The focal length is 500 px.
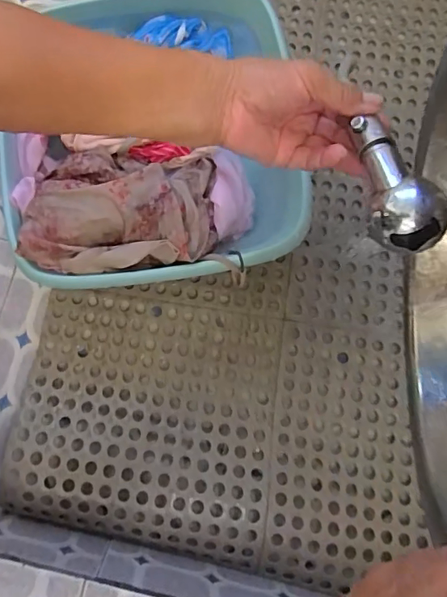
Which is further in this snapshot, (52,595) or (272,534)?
(272,534)

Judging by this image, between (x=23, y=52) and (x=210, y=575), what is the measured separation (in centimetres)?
53.4

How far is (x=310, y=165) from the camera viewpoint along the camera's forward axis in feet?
1.214

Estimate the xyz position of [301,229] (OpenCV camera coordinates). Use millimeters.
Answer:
(76, -72, 501)

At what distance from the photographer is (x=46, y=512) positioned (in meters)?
0.561

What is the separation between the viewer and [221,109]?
33.0 centimetres

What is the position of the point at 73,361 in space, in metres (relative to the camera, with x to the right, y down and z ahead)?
(-0.178, 0.070, 0.597)

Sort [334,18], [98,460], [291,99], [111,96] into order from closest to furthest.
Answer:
1. [111,96]
2. [291,99]
3. [98,460]
4. [334,18]

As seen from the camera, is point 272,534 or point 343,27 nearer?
point 272,534

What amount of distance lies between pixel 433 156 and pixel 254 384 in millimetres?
330

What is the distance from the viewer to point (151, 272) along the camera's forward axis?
1.637 feet

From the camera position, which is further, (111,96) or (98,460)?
(98,460)

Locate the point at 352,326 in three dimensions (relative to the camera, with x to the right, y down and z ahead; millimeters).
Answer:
(150, 28, 620)

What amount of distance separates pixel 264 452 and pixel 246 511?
0.062m

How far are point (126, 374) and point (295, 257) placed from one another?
247 mm

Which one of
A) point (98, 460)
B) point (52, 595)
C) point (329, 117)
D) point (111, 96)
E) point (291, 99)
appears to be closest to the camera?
point (111, 96)

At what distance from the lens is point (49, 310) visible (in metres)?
0.604

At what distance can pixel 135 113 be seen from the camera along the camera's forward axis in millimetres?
307

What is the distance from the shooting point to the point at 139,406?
1.944 feet

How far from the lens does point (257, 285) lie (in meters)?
0.618

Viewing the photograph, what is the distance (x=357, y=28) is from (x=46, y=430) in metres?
0.651

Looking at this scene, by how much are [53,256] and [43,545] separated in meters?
0.289

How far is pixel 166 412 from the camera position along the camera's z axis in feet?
1.957
